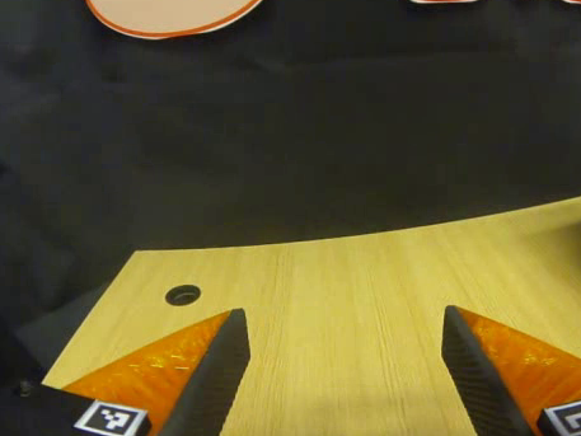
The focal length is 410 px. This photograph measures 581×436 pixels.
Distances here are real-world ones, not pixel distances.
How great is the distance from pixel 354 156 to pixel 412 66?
0.164m

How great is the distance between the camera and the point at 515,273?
0.497 meters

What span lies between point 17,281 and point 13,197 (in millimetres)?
157

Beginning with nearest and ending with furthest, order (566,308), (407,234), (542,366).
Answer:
(542,366) < (566,308) < (407,234)

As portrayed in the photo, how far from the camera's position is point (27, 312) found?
0.575 metres

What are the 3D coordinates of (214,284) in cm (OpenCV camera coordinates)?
(-11.7, 11.7, 61.0)

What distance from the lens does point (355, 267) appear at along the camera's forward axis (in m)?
0.594

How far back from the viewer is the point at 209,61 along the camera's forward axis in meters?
0.472

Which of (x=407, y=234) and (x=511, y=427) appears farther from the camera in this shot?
(x=407, y=234)

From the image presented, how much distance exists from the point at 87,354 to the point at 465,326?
51.3 cm

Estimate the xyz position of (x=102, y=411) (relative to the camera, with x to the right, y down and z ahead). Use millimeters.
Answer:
(-46, 55, 81)

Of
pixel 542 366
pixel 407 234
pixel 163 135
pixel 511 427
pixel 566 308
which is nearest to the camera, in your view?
pixel 511 427

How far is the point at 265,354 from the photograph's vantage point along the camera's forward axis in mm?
467

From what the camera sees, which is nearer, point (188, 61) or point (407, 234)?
point (188, 61)

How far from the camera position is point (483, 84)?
47.4 centimetres

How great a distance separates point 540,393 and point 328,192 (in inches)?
20.56

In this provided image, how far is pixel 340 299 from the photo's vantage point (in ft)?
1.765

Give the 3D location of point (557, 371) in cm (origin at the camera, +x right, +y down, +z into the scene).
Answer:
(7.3, 5.5, 9.2)

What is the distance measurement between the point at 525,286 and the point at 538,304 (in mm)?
42

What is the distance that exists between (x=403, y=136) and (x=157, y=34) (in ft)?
1.197

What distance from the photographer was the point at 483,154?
1.789 ft

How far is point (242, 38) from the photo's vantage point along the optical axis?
1.478 ft

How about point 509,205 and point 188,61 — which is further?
point 509,205
